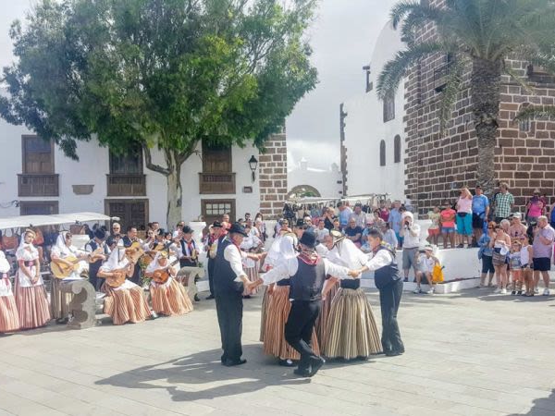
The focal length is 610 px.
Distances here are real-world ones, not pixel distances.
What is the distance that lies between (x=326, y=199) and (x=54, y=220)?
18.9 meters

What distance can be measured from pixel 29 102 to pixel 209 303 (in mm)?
13386

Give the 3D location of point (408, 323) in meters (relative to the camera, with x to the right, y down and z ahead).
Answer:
(2.16, 1.90, 9.90)

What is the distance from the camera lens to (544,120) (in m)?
19.8

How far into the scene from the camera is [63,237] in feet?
36.3

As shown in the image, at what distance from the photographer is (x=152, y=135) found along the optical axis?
22.0 m

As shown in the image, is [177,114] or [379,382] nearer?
[379,382]

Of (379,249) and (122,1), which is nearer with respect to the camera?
(379,249)

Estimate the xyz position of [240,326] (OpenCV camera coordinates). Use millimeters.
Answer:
(-474, 1510, 7718)

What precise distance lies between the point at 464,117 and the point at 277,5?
754cm

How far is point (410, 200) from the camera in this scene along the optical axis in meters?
25.0

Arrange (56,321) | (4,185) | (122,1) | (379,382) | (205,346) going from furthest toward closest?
(4,185)
(122,1)
(56,321)
(205,346)
(379,382)

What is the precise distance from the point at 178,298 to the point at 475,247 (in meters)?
8.10

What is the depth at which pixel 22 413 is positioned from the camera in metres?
6.10

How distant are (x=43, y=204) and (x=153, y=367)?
18.4 metres

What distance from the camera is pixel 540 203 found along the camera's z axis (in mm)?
16018

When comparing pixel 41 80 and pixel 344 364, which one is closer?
pixel 344 364

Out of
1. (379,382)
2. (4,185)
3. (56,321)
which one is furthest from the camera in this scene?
(4,185)

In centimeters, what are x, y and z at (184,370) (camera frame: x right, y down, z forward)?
(-113, 198, 743)

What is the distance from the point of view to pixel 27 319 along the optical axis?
1060cm

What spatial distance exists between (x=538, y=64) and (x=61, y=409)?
16.2 metres

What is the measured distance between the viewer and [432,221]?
17.4 m

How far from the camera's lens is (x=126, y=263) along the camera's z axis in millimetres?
10744
